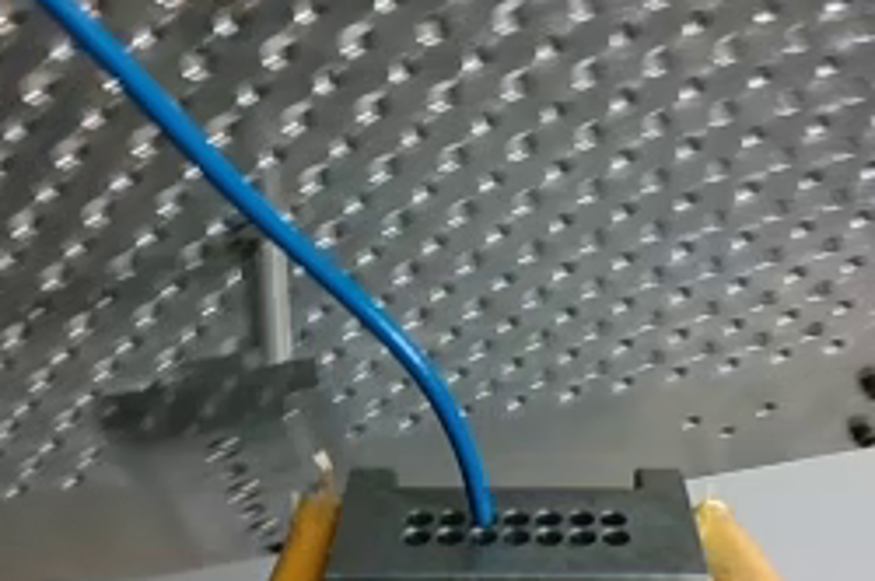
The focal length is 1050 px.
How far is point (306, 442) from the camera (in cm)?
38.1
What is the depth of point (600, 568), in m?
0.111
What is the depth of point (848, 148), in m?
0.326
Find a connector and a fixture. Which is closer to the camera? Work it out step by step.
Connector: pixel (516, 551), depth ≈ 11.4 cm
Fixture: pixel (208, 404), depth ≈ 35.7 cm
Compare the depths: 11.4 < 35.7
Closer: connector
